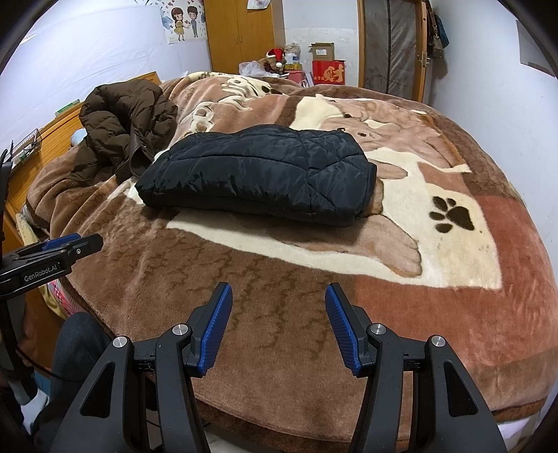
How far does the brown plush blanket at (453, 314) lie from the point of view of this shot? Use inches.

The camera is 9.0 in from the brown plush blanket at (453, 314).

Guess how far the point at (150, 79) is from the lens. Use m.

Depth: 1.130 m.

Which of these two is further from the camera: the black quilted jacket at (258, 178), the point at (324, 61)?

That's the point at (324, 61).

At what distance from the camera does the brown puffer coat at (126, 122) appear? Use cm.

59.6 cm, roughly.

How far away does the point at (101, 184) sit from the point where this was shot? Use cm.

59.5 cm from the camera.

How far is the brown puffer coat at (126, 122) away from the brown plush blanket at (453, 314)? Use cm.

roughly 108.8 cm

